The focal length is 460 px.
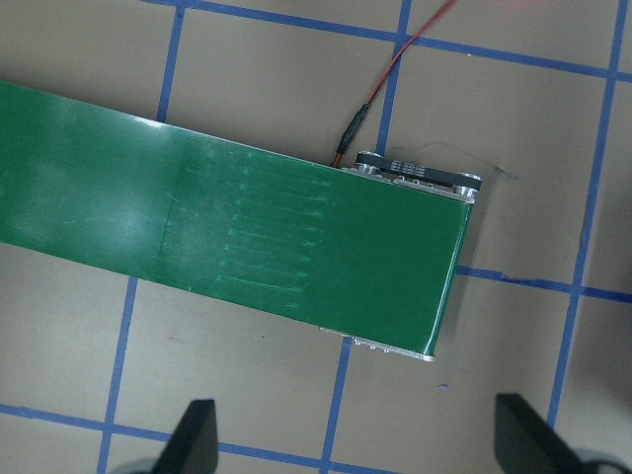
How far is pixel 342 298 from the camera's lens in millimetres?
440

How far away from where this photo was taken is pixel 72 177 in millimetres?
442

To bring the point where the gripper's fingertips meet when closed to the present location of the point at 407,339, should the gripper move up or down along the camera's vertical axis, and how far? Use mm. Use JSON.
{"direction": "down", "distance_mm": 41}

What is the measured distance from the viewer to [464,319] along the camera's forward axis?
507 millimetres

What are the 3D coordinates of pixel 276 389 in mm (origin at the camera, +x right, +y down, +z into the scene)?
(-50, 174, 509)

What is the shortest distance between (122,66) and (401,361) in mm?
451

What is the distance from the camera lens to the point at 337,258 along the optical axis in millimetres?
440

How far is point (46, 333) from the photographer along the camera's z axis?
510 mm

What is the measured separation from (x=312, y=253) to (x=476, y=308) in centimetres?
20.3

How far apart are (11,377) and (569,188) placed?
0.66 metres

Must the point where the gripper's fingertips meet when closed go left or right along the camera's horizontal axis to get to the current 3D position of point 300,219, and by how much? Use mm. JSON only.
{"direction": "left", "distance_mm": 31}

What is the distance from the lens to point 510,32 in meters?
0.50

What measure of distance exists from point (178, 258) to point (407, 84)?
1.004ft

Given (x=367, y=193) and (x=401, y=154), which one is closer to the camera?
(x=367, y=193)

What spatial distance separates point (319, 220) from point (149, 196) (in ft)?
0.55

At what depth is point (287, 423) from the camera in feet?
1.67

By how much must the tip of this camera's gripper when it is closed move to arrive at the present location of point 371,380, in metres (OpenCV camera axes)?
(0.045, 0.103, 0.349)

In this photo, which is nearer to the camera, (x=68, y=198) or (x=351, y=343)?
(x=68, y=198)

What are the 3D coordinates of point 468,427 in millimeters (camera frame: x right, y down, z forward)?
(163, 215, 508)

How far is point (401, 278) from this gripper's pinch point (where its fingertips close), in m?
0.29

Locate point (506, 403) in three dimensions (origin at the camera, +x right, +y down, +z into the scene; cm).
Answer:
(5.5, 5.1, 13.7)

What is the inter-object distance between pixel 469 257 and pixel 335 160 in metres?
0.18

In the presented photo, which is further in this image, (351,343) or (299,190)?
(351,343)

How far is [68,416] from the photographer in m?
0.51

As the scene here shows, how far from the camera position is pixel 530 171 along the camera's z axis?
1.652 ft
